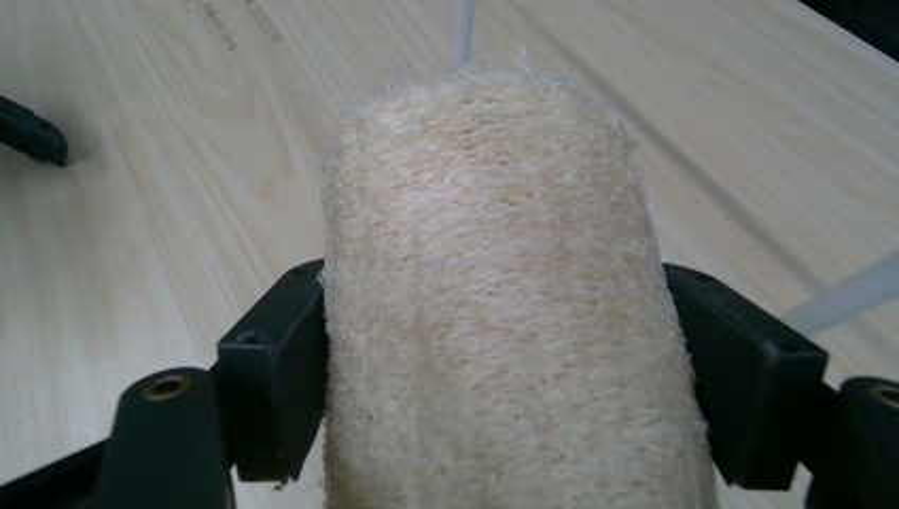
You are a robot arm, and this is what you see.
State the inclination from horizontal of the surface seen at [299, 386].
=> 83 degrees
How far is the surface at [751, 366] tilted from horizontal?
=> 85 degrees
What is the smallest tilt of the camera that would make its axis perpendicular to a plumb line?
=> 61 degrees
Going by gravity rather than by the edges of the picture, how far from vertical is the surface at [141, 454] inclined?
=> 49 degrees
